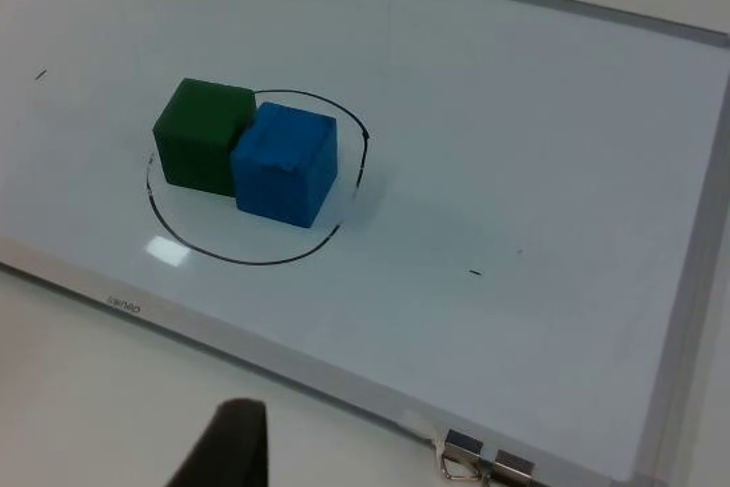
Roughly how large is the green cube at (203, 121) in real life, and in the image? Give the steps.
Real span ≈ 6.5 cm
Edges: (190, 186), (212, 83)
Apparent span = √((212 − 190)² + (186 − 83)²) = 105 px
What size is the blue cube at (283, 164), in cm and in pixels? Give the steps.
Real span ≈ 6.7 cm
Edges: (269, 218), (299, 110)
Apparent span = √((299 − 269)² + (218 − 110)²) = 112 px
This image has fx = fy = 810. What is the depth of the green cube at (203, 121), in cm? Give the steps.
Distance = focal length × real span / apparent span = 810 × 6.5 / 105 = 50.1 cm
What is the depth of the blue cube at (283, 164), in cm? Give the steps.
Distance = focal length × real span / apparent span = 810 × 6.7 / 112 = 48.5 cm
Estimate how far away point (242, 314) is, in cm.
45.4
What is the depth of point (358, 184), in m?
0.513
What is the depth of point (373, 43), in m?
0.607
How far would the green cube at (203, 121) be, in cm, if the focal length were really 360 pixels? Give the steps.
Distance = focal length × real span / apparent span = 360 × 6.5 / 105 = 22.3 cm
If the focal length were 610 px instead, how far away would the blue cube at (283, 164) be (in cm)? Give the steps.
Distance = focal length × real span / apparent span = 610 × 6.7 / 112 = 36.5 cm
